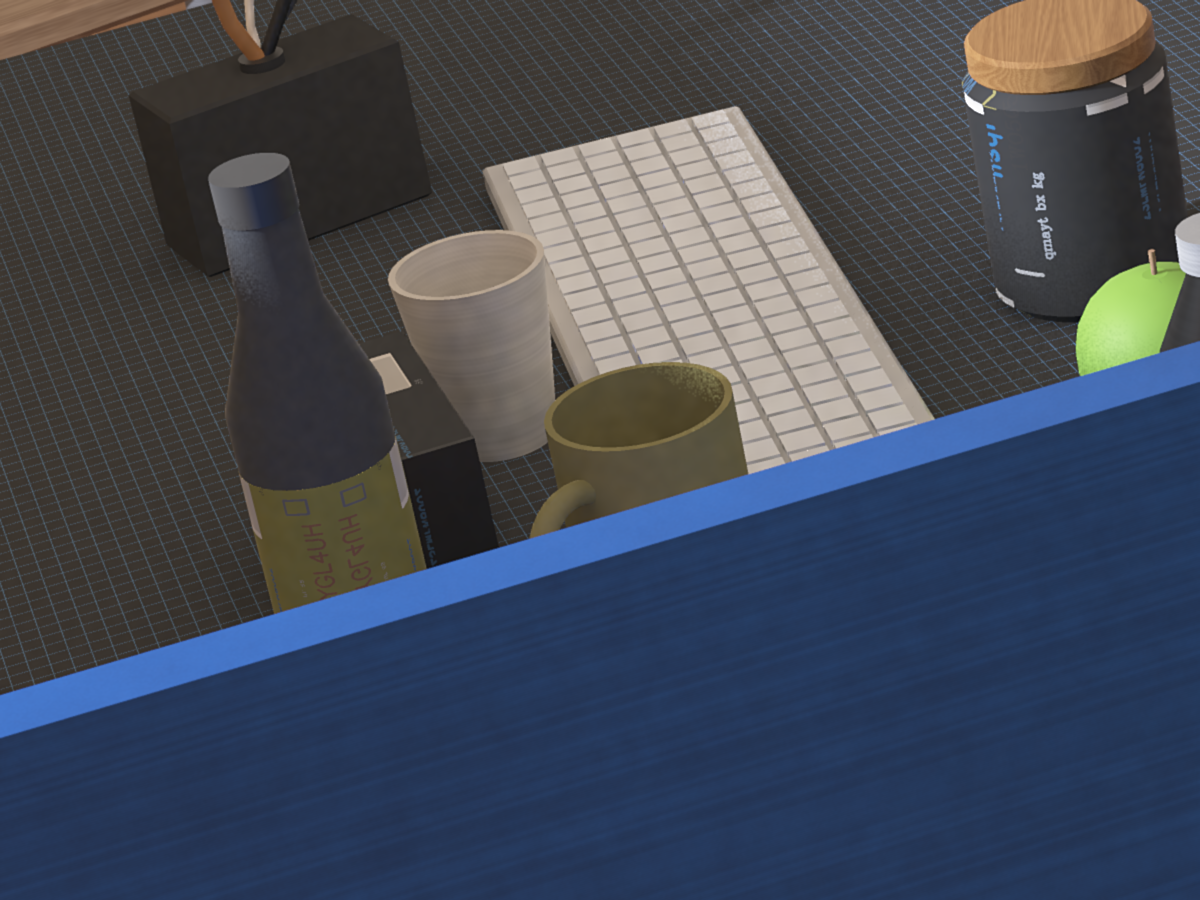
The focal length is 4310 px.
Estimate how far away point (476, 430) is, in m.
1.831
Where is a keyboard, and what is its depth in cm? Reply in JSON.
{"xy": [706, 281], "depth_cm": 192.2}
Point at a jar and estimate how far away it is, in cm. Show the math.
Position in the image: (1071, 149)
Endpoints: (976, 171), (1177, 143)
Size in pixels = sqrt((1177 - 976)^2 + (171 - 143)^2) = 203 px
True size ≈ 8.6 cm
Distance from the camera = focal length * true size / size in pixels = 4310 * 8.6 / 203 = 182.6 cm
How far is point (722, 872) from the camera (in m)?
1.030
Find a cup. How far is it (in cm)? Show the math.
Position in the image: (483, 333)
Endpoints: (455, 236), (534, 450)
Size in pixels = sqrt((534 - 455)^2 + (450 - 236)^2) = 228 px
True size ≈ 9.9 cm
Distance from the camera = focal length * true size / size in pixels = 4310 * 9.9 / 228 = 187.1 cm
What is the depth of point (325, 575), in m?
1.600
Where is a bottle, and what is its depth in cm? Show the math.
Position in the image: (305, 407)
Endpoints: (227, 392), (368, 358)
Size in pixels = sqrt((368 - 227)^2 + (392 - 358)^2) = 145 px
True size ≈ 5.3 cm
Distance from the camera = focal length * true size / size in pixels = 4310 * 5.3 / 145 = 157.5 cm
